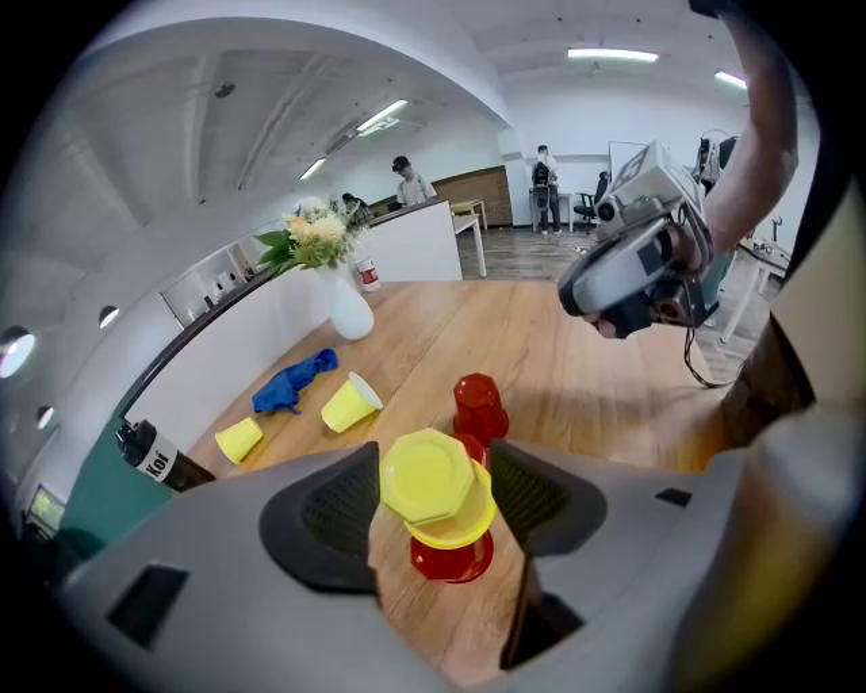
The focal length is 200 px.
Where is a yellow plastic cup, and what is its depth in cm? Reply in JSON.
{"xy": [356, 401], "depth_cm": 27.6}
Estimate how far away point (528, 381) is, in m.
0.295
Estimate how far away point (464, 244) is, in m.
3.754
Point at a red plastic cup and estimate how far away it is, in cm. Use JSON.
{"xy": [482, 417], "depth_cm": 20.5}
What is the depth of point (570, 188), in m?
2.854
